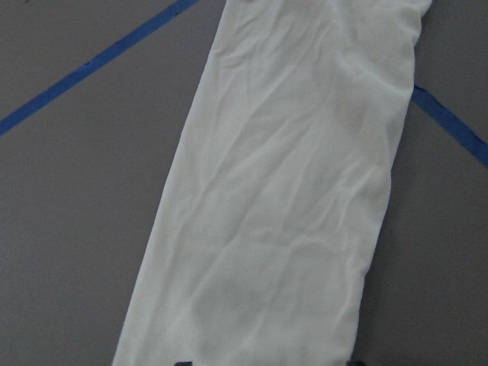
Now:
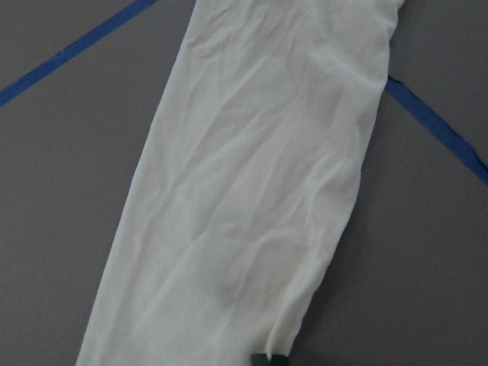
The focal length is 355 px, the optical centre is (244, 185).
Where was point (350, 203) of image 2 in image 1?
[380, 209]
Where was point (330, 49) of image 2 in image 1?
[357, 58]
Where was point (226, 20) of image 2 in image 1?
[253, 30]
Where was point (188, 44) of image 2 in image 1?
[216, 54]
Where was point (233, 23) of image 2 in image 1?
[260, 32]
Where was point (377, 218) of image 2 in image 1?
[407, 223]
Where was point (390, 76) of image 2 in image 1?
[415, 84]
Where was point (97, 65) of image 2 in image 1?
[126, 73]
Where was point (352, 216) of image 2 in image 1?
[382, 222]
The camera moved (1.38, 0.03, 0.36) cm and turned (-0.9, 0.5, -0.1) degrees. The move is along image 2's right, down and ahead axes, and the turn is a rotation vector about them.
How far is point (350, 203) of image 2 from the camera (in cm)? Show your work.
In image 1: (380, 209)
Lens distortion: small
Corrected for the turn = (380, 209) rotated by (0.9, -0.5, 0.1) degrees = (376, 204)
Disparity in x = 376 − 350 = 26 px
Pixels from centre = 376 − 244 = 132 px
Depth = (focal length × move right − pixels from centre × move ahead) ÷ disparity = (355 × 1.38 − 132 × 0.36) ÷ 26 = (489.9 − 47.52) ÷ 26 = 442.38 ÷ 26 = 17.0 cm
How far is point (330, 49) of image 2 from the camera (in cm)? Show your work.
In image 1: (357, 58)
Lens distortion: small
Corrected for the turn = (357, 58) rotated by (0.9, -0.5, 0.1) degrees = (354, 52)
Disparity in x = 354 − 330 = 24 px
Pixels from centre = 354 − 244 = 110 px
Depth = (focal length × move right − pixels from centre × move ahead) ÷ disparity = (355 × 1.38 − 110 × 0.36) ÷ 24 = (489.9 − 39.6) ÷ 24 = 450.3 ÷ 24 = 18.8 cm
